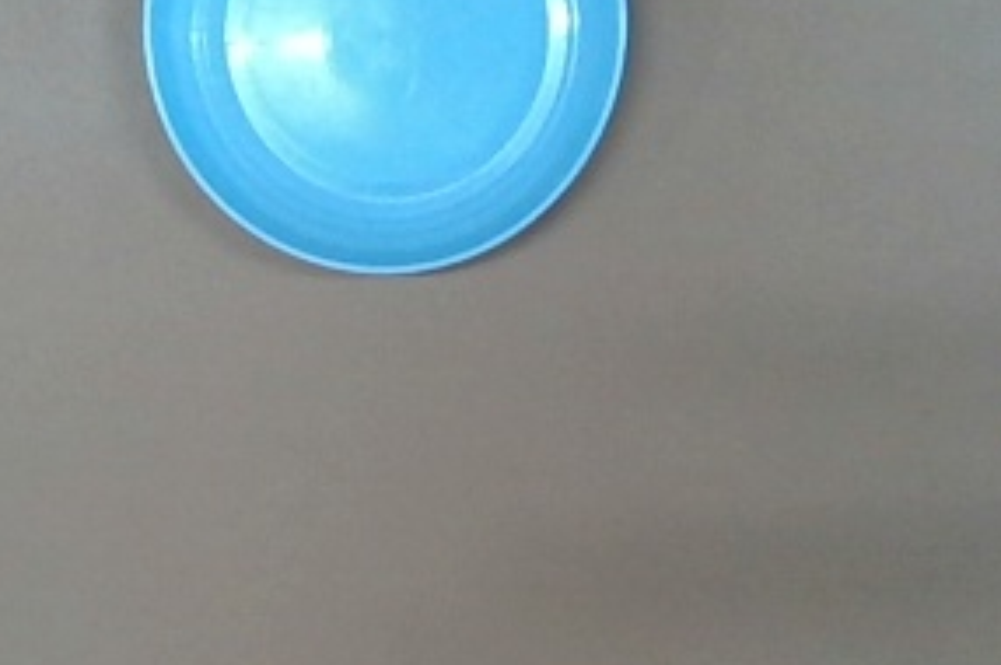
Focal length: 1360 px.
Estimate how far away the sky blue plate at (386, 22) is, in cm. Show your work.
True size ≈ 20.4 cm
Edges: (141, 22), (631, 22)
Size in pixels = 631 - 141 = 490 px
Depth = focal length * true size / size in pixels = 1360 * 20.4 / 490 = 56.6 cm
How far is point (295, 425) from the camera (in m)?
0.625
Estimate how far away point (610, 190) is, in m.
0.596
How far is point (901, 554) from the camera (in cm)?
62.9
